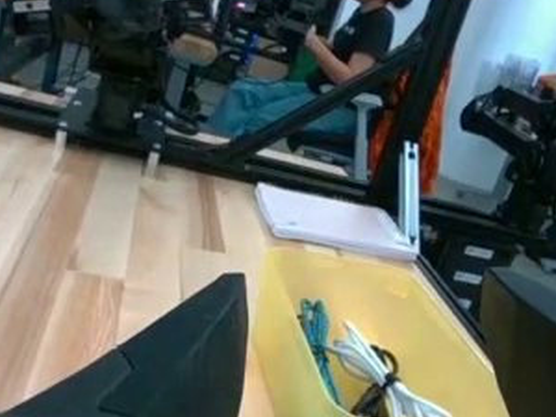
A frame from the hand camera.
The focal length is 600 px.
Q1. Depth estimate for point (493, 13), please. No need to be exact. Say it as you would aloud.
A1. four hundred two centimetres

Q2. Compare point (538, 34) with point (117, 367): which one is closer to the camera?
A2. point (117, 367)

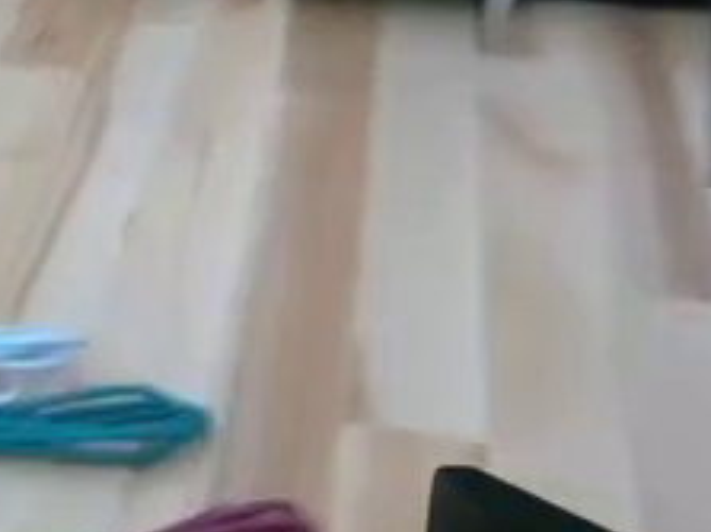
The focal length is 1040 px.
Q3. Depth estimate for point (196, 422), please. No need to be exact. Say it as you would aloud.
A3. thirty-one centimetres

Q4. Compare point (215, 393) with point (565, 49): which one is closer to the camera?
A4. point (215, 393)

